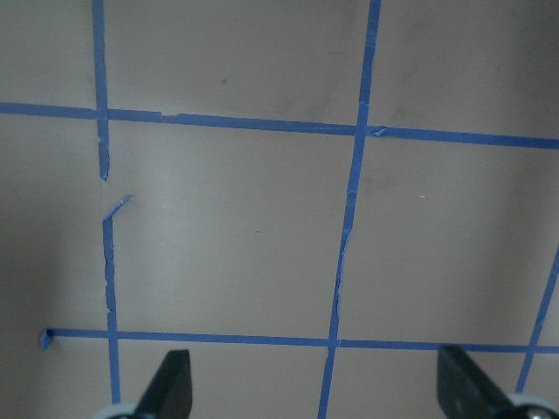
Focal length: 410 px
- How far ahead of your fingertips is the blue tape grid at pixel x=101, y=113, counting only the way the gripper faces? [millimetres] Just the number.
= 229
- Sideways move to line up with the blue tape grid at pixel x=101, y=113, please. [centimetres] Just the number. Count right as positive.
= -18.1
